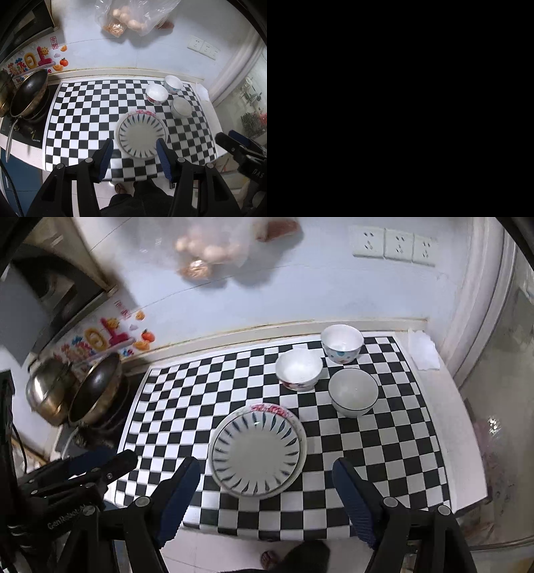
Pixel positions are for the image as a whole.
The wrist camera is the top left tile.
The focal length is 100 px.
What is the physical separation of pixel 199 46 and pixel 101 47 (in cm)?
55.6

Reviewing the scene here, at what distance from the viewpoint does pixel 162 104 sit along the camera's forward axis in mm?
520

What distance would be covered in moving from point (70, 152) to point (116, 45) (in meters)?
0.542

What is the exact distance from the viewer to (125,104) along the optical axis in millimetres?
490

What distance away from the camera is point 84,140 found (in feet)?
1.230

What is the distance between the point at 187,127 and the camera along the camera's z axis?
467 mm

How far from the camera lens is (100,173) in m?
0.068

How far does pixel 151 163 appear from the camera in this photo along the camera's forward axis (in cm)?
36.6

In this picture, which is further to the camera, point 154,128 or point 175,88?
point 175,88

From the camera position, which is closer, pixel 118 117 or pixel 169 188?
pixel 118 117

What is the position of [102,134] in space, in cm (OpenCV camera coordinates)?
(-13.0, 8.5, 40.2)

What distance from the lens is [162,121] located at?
1.364ft

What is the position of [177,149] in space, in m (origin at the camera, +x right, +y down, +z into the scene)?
(0.190, 0.158, 0.406)

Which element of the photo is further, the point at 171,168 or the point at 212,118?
the point at 212,118

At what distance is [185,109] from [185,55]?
0.339m

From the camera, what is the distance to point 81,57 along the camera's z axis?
1.505 ft

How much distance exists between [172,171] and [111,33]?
0.492 meters
